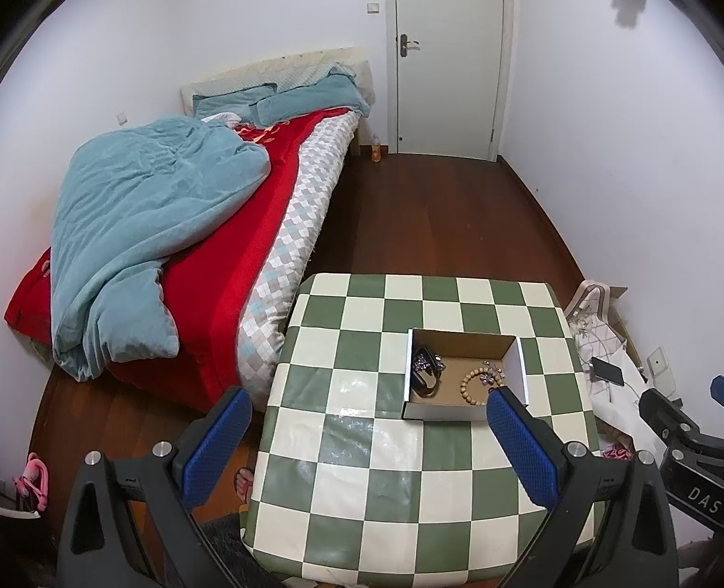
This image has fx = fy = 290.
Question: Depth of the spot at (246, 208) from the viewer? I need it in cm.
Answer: approximately 72.4 centimetres

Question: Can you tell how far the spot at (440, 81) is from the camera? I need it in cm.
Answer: approximately 162.6 centimetres

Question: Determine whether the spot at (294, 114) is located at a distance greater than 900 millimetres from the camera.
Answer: yes

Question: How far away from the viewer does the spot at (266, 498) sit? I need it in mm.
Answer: approximately 312 millimetres

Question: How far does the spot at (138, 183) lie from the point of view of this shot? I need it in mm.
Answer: approximately 618 millimetres

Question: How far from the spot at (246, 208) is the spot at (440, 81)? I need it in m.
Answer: approximately 1.835 metres

